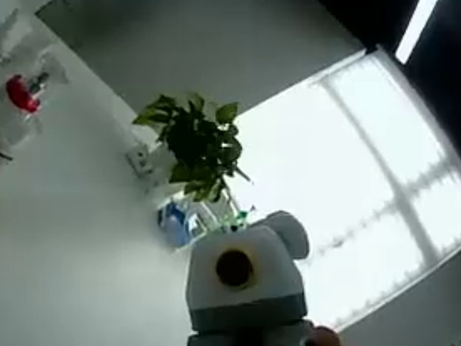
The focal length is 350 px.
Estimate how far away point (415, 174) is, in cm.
222.7
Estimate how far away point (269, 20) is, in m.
2.519
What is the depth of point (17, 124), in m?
0.291
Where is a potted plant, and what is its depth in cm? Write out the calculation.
Pixel: (196, 129)
Endpoints: (179, 101), (227, 185)
Span in the image = √((227 - 179)² + (185 - 101)²) = 97 px
Physical span ≈ 31.3 cm
Depth = focal length × physical span / span in the image = 350 × 31.3 / 97 = 112.9 cm
